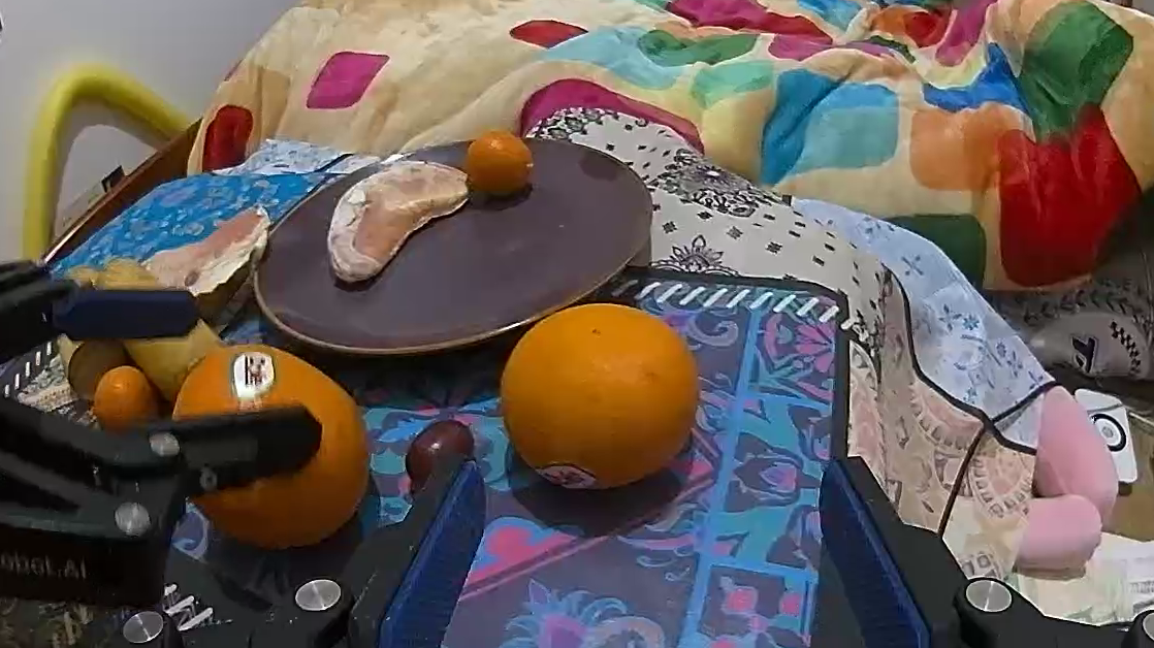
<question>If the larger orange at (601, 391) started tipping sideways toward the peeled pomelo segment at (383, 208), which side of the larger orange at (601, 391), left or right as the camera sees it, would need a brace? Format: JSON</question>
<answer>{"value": "left"}</answer>
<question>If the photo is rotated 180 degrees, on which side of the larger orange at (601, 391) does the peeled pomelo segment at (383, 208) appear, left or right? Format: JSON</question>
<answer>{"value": "right"}</answer>
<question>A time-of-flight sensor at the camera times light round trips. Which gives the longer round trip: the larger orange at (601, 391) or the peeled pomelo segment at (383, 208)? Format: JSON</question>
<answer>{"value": "the peeled pomelo segment"}</answer>
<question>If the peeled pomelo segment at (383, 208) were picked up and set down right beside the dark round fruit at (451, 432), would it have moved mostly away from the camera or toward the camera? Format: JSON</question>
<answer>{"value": "toward the camera"}</answer>
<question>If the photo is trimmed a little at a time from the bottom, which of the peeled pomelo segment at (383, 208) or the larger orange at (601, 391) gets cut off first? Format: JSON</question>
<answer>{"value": "the larger orange"}</answer>
